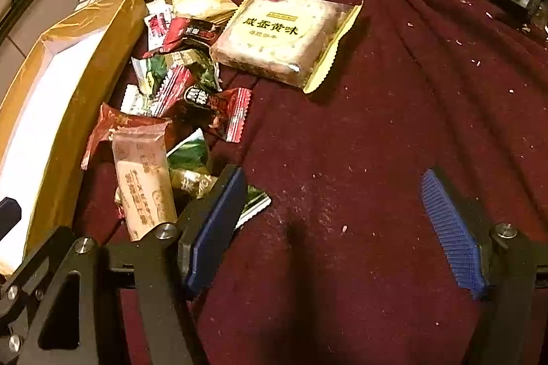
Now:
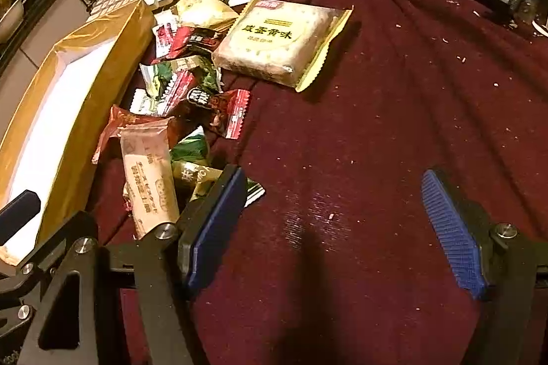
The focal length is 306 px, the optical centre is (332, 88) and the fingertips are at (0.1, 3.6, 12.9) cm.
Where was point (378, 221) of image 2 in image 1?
[391, 229]
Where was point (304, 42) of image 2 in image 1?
[311, 39]
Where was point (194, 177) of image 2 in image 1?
[194, 187]
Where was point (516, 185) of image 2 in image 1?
[533, 196]
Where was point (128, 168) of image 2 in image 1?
[122, 176]
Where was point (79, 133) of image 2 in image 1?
[67, 132]
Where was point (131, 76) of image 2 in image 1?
[121, 70]
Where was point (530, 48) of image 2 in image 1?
[544, 54]
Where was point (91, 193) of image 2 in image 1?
[78, 201]
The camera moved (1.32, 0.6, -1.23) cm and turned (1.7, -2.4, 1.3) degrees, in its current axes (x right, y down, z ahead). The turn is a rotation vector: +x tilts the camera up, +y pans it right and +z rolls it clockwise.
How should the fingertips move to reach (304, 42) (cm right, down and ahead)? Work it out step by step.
Match in image 1: (311, 39)
Lens distortion: small
Without the rotation = (311, 39) rotated by (-1.7, 2.4, -1.3) degrees = (323, 49)
Shift in x = 323 - 304 = 19 px
Pixels from centre = 323 - 332 = -9 px
Depth = (focal length · move right - pixels from centre · move ahead) / shift = (306 · 1.32 - (-9) · (-1.23)) / 19 = (403.92 - 11.07) / 19 = 392.85 / 19 = 20.7 cm
Right of the camera = (x - centre x) · depth / focal length = (304 - 332) · 20.7 / 306 = -1.9 cm
Down from the camera = (y - centre y) · depth / focal length = (42 - 88) · 20.7 / 306 = -3.1 cm
Offset = (right, down, depth) - fingertips = (-1.9, -3.1, 20.7) - (0.1, 3.6, 12.9) = (-2.0, -6.7, 7.8) cm
Between the fingers? no
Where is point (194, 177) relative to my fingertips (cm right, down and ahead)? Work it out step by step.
Match in image 1: (194, 187)
Lens distortion: noticeable, but triangulation still works here
Without the rotation = (194, 187) rotated by (-1.7, 2.4, -1.3) degrees = (210, 198)
Shift in y = 198 - 177 = 21 px
Pixels from centre = 198 - 88 = 110 px
Depth = (focal length · move down - pixels from centre · move ahead) / shift = (306 · 0.6 - 110 · (-1.23)) / 21 = (183.6 - (-135.3)) / 21 = 318.9 / 21 = 15.2 cm
Right of the camera ≈ -7.7 cm
Down from the camera ≈ 4.9 cm
Offset = (right, down, depth) - fingertips = (-7.7, 4.9, 15.2) - (0.1, 3.6, 12.9) = (-7.8, 1.3, 2.3) cm
Between the fingers? no
